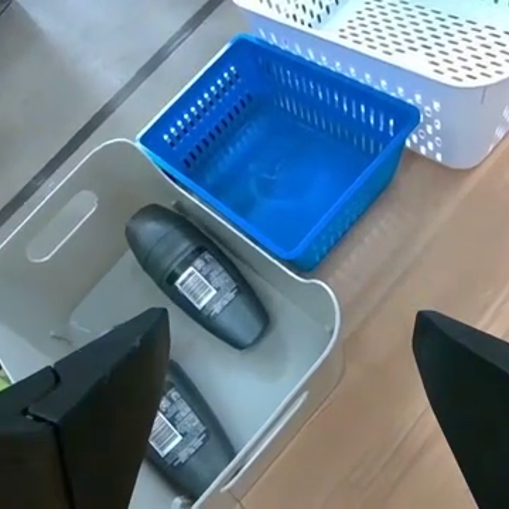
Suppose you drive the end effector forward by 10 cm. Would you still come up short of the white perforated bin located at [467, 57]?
yep
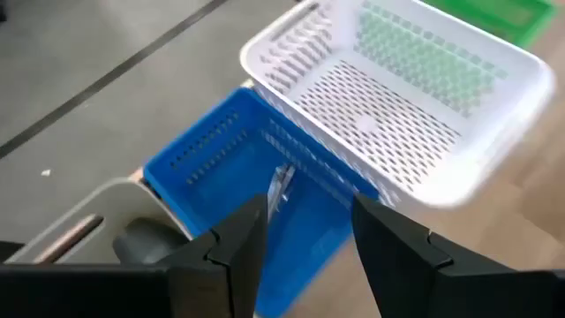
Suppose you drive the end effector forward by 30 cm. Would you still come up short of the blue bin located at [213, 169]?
nope
